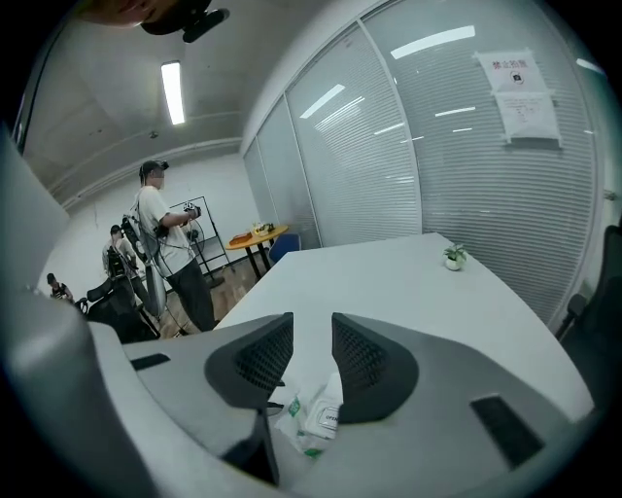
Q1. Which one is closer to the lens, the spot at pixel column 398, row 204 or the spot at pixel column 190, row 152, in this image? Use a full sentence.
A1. The nearer to the camera, of the spot at pixel column 398, row 204 and the spot at pixel column 190, row 152, is the spot at pixel column 398, row 204.

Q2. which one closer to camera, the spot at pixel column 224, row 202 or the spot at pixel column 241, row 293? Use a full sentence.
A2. Of the spot at pixel column 224, row 202 and the spot at pixel column 241, row 293, the shallower in depth is the spot at pixel column 241, row 293.

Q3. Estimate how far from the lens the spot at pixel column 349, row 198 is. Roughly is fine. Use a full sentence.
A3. The camera's distance to the spot at pixel column 349, row 198 comes out to 4 ft.

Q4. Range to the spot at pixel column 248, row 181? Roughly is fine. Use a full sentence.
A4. The spot at pixel column 248, row 181 sits 12 ft from the camera.

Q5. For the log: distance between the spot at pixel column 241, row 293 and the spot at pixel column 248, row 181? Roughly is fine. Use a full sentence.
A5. The distance of the spot at pixel column 241, row 293 from the spot at pixel column 248, row 181 is about 10 ft.

